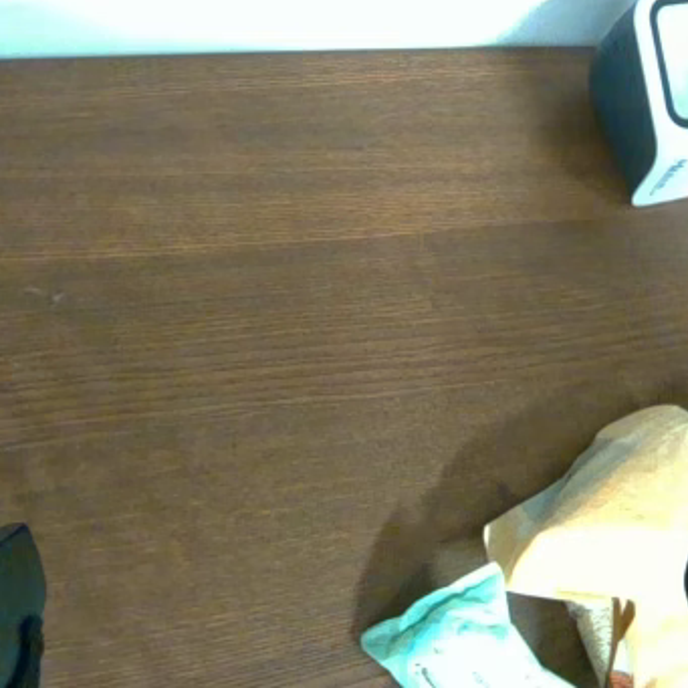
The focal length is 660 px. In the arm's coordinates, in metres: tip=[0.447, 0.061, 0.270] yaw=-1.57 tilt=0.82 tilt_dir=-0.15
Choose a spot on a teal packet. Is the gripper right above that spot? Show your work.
Teal packet: pixel (450, 646)
Where the gripper would land: (285, 561)
Offset right in the image ≈ 0.081 m
Offset up in the image ≈ -0.039 m
Image right, in the arm's axes = (cos(yaw), sin(yaw)) = (cos(-1.57), sin(-1.57)) = (0.001, -1.000)
Image up, in the arm's axes = (-sin(yaw), cos(yaw)) = (1.000, 0.001)
Move = offset right * image right + offset up * image up = 0.081 * (0.001, -1.000) + (-0.039) * (1.000, 0.001) = (-0.039, -0.081) m
Target = tip + move = (0.447, 0.061) + (-0.039, -0.081) = (0.408, -0.020) m
Length of the move = sqrt((-0.039)^2 + (-0.081)^2) = 0.090 m
Lined up (within 0.02 m)? 0.090 >= 0.02, so no
